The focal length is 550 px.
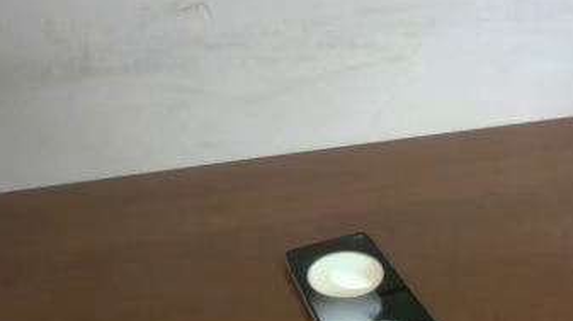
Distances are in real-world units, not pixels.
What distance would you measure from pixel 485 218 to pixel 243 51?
0.955ft

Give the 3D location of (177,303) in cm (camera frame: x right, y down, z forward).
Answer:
(-8.0, 10.5, 40.2)

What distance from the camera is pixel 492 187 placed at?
19.91 inches

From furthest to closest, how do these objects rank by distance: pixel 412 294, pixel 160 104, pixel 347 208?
pixel 160 104, pixel 347 208, pixel 412 294

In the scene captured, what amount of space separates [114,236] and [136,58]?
187mm

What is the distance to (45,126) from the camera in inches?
23.49

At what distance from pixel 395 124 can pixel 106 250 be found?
33.3 centimetres

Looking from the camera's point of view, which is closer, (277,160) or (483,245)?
(483,245)

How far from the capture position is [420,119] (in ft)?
2.04

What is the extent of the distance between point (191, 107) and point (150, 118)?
1.76 inches

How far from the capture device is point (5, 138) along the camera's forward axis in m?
0.60

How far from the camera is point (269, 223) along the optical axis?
493 mm

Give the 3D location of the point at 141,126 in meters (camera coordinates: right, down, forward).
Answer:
(-0.153, -0.035, 0.604)

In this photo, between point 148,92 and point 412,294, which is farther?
point 148,92

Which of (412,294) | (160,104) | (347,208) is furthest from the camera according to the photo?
(160,104)

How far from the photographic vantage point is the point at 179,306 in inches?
15.64

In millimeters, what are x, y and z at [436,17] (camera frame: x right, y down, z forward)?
(155, -146, 580)

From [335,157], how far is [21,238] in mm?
321

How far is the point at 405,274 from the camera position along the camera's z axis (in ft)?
1.32

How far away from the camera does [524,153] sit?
561 millimetres

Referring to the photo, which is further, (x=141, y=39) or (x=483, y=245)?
(x=141, y=39)

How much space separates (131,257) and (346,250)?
0.18m

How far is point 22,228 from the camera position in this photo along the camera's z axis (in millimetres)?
537
